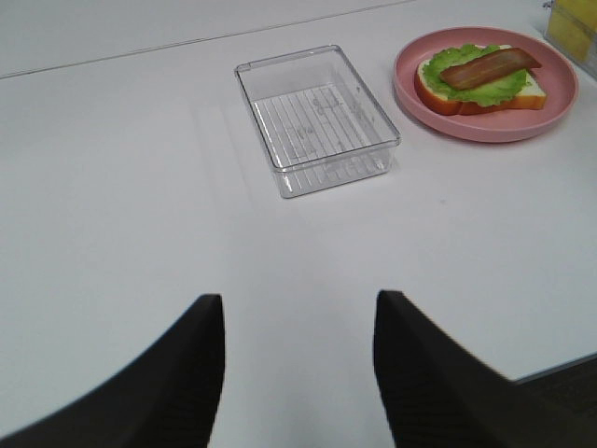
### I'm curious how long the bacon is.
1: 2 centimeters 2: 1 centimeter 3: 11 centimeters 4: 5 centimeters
3

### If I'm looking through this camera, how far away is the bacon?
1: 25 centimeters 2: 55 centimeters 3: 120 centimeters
2

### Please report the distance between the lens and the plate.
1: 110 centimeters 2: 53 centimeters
2

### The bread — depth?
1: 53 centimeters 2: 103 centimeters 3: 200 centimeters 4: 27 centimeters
1

